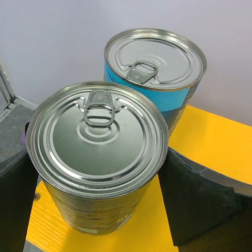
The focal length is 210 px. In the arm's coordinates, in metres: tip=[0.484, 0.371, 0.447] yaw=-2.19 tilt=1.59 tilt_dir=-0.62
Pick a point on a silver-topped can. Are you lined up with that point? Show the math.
Silver-topped can: at (98, 136)
Going straight down, the gripper lands at: (98, 149)
Error right in the image ≈ 0.000 m
Error up in the image ≈ -0.011 m, after correcting for the viewing angle (in raw pixels, the point is above the landing spot)
Image right, in the arm's axes = (cos(yaw), sin(yaw)) = (cos(-2.19), sin(-2.19)) = (-0.580, -0.814)
Image up, in the arm's axes = (-sin(yaw), cos(yaw)) = (0.814, -0.580)
Move = error right × image right + error up × image up = 0.000 × (-0.580, -0.814) + (-0.011) × (0.814, -0.580) = (-0.009, 0.006) m
Goal = tip + move = (0.484, 0.371) + (-0.009, 0.006) = (0.475, 0.377) m
Length of the move = √((-0.009)² + 0.006²) = 0.011 m
Lined up (within 0.02 m)? 0.011 < 0.02, so yes
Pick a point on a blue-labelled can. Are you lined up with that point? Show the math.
Blue-labelled can: at (156, 68)
Going straight down, the gripper lands at: (98, 149)
Error right in the image ≈ 0.047 m
Error up in the image ≈ 0.059 m
Image right, in the arm's axes = (cos(yaw), sin(yaw)) = (cos(-2.19), sin(-2.19)) = (-0.580, -0.814)
Image up, in the arm's axes = (-sin(yaw), cos(yaw)) = (0.814, -0.580)
Move = error right × image right + error up × image up = 0.047 × (-0.580, -0.814) + 0.059 × (0.814, -0.580) = (0.021, -0.072) m
Goal = tip + move = (0.484, 0.371) + (0.021, -0.072) = (0.505, 0.299) m
Length of the move = √(0.021² + (-0.072)²) = 0.075 m
Lined up (within 0.02 m)? 0.075 ≥ 0.02, so no
